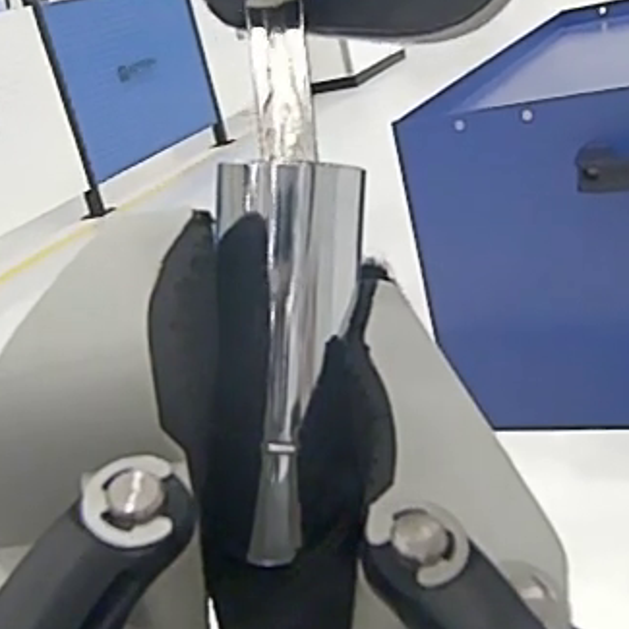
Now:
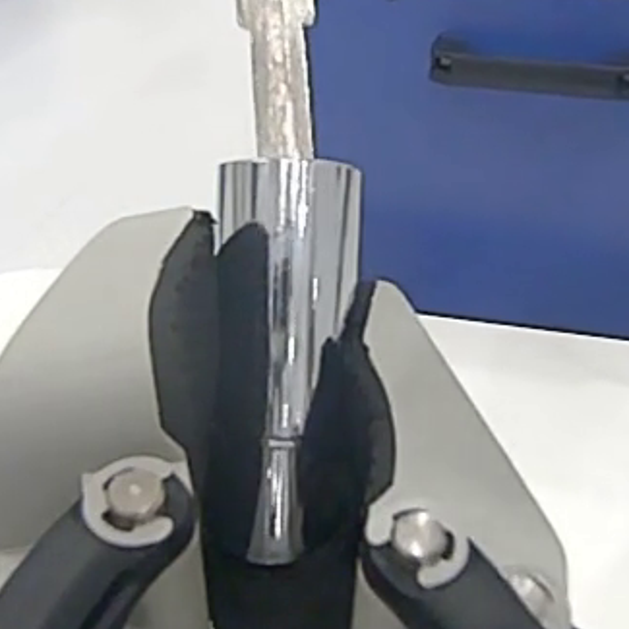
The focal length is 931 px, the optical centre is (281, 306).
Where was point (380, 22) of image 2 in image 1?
[516, 146]
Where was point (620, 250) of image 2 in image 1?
out of view
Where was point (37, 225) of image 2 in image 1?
hidden
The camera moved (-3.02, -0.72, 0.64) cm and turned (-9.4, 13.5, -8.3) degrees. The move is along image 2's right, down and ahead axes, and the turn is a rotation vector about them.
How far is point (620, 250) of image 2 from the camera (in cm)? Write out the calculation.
Same point in image 1: out of view, so can't triangulate
Depth by eye ~ 65.4 cm
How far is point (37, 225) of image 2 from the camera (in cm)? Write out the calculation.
Same point in image 1: hidden, so can't triangulate
Depth by eye ~ 219.5 cm
